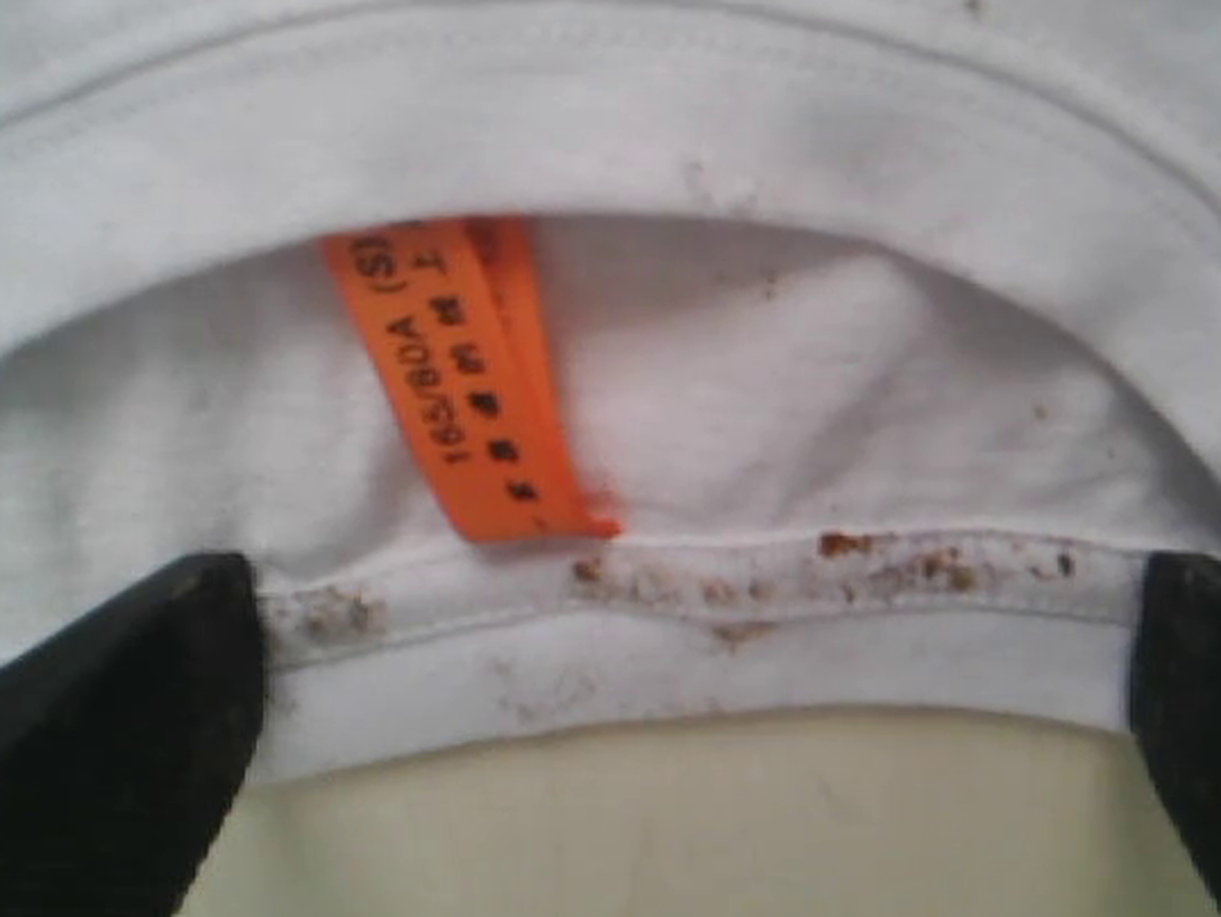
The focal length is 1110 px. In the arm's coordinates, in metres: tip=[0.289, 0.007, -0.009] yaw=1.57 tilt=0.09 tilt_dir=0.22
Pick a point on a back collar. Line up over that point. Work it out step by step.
Back collar: at (718, 625)
Spot straight below the gripper: (705, 633)
Gap right in the image ≈ 0.001 m
Gap up in the image ≈ 0.003 m
Image right, in the arm's axes = (cos(yaw), sin(yaw)) = (cos(1.57), sin(1.57)) = (0.001, 1.000)
Image up, in the arm's axes = (-sin(yaw), cos(yaw)) = (-1.000, 0.001)
Move = gap right × image right + gap up × image up = 0.001 × (0.001, 1.000) + 0.003 × (-1.000, 0.001) = (-0.003, 0.001) m
New position = tip + move = (0.289, 0.007) + (-0.003, 0.001) = (0.286, 0.008) m
Distance to move = √((-0.003)² + 0.001²) = 0.003 m
Lined up to begin with (within 0.02 m)? 0.003 < 0.02, so yes
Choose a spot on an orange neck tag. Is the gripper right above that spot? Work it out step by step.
Orange neck tag: at (480, 387)
Spot straight below the gripper: (705, 633)
Gap right in the image ≈ -0.021 m
Gap up in the image ≈ 0.032 m
Image right, in the arm's axes = (cos(yaw), sin(yaw)) = (cos(1.57), sin(1.57)) = (0.001, 1.000)
Image up, in the arm's axes = (-sin(yaw), cos(yaw)) = (-1.000, 0.001)
Move = gap right × image right + gap up × image up = -0.021 × (0.001, 1.000) + 0.032 × (-1.000, 0.001) = (-0.032, -0.021) m
New position = tip + move = (0.289, 0.007) + (-0.032, -0.021) = (0.257, -0.014) m
Distance to move = √((-0.032)² + (-0.021)²) = 0.038 m
Lined up (within 0.02 m)? 0.038 ≥ 0.02, so no
